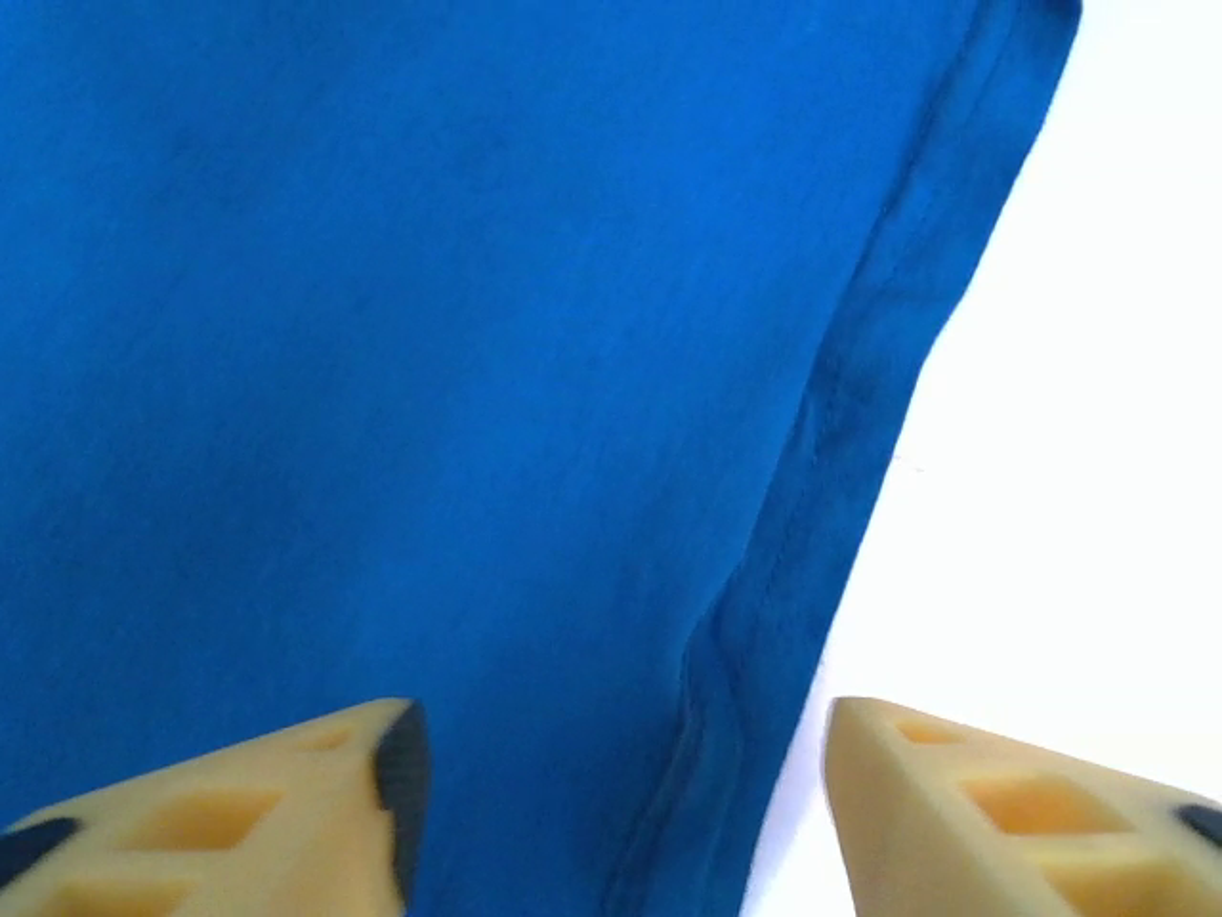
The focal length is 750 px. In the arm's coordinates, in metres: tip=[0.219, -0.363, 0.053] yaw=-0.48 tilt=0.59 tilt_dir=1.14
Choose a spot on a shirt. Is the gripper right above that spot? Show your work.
Shirt: at (421, 344)
Going straight down, the gripper lands at: (630, 698)
Offset right in the picture ≈ -0.036 m
Offset up in the picture ≈ 0.060 m
Picture right, in the arm's axes = (cos(yaw), sin(yaw)) = (cos(-0.48), sin(-0.48)) = (0.887, -0.462)
Picture up, in the arm's axes = (-sin(yaw), cos(yaw)) = (0.462, 0.887)
Move = offset right × picture right + offset up × picture up = -0.036 × (0.887, -0.462) + 0.060 × (0.462, 0.887) = (-0.004, 0.070) m
New position = tip + move = (0.219, -0.363) + (-0.004, 0.070) = (0.215, -0.293) m
Distance to move = √((-0.004)² + 0.070²) = 0.070 m
Lined up (within 0.02 m)? 0.070 ≥ 0.02, so no
